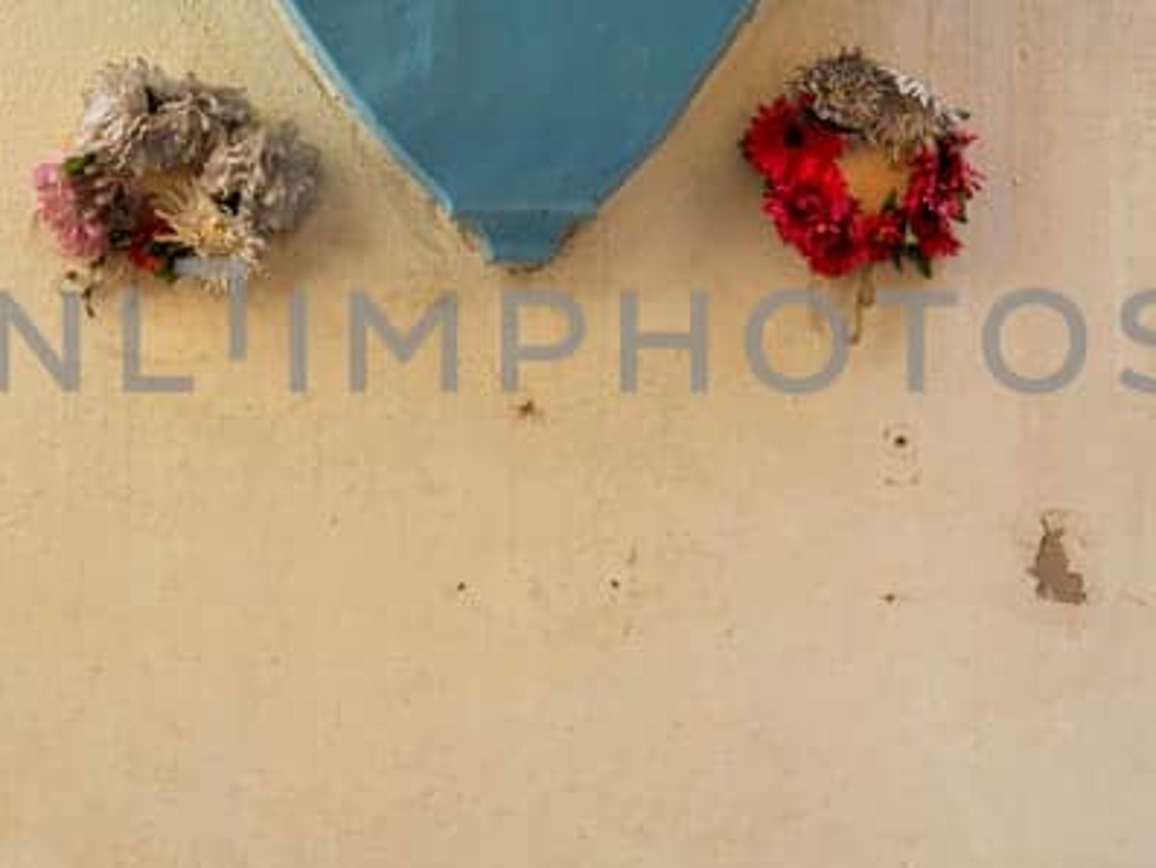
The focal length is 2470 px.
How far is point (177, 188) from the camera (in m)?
2.252
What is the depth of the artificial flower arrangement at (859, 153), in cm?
228.7
